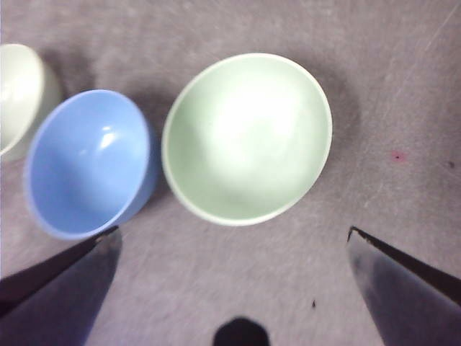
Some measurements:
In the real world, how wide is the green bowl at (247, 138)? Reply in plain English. 139 mm wide.
